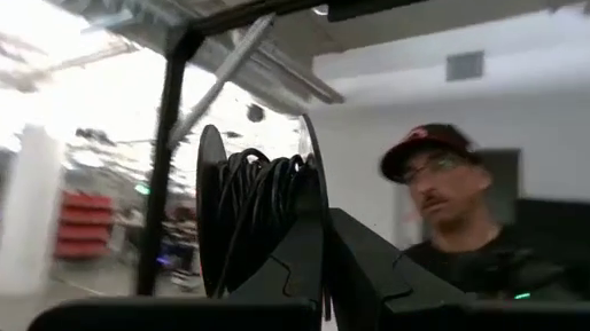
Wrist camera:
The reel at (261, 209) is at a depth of 0.4 feet.
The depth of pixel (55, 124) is 14.6 feet.
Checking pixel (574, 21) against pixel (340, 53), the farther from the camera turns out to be pixel (340, 53).
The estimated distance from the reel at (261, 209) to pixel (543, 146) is 10.5 feet.
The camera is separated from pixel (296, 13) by 1.9 feet.
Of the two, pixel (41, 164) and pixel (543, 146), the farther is pixel (41, 164).
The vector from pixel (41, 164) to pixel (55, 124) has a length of 1.7 feet.
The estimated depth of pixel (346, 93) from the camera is 12.2 feet.
